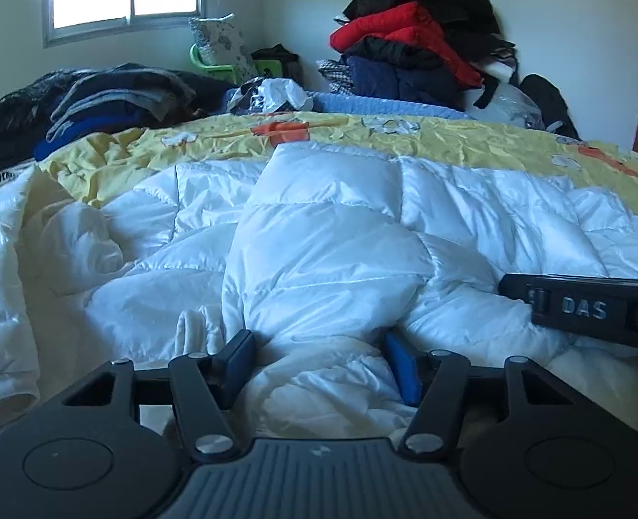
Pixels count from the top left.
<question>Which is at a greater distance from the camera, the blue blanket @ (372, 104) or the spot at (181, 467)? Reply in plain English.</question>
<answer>Farther: the blue blanket @ (372, 104)</answer>
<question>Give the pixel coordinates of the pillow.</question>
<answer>(219, 43)</answer>
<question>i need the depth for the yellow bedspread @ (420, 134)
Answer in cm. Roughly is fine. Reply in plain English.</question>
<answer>The depth is 51 cm.</answer>
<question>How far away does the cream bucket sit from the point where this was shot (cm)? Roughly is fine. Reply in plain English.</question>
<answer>I'd need a view that shows the cream bucket, and this one doesn't.</answer>
